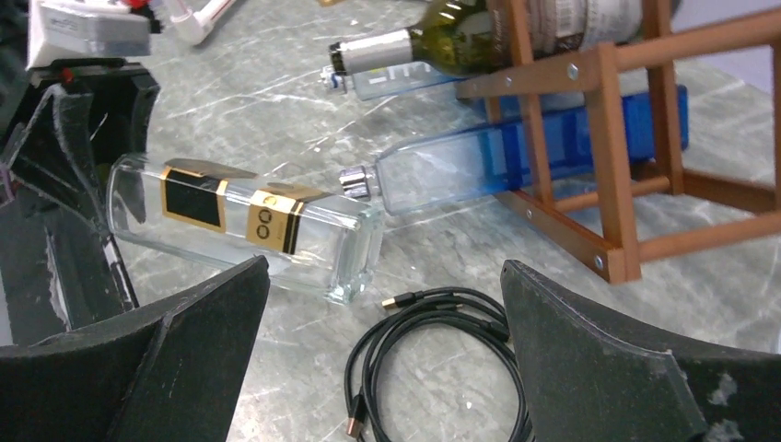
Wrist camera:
Query: If someone looks at a mirrored copy of this photo, which side, left or right, should they search for the bottle seen at x=196, y=209? Return JSON.
Result: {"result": "right"}
Query: With a horizontal ruler's zero at the left edge of the photo, which has the smaller reading, the silver cap seen at x=354, y=180 or the bottle seen at x=196, y=209? Return JSON.
Result: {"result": "the bottle"}
Query: If someone blew on the wine rack seen at x=584, y=71 from the side facing the middle of the photo, which way would it drift in the image, left or right? Return JSON.
Result: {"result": "right"}
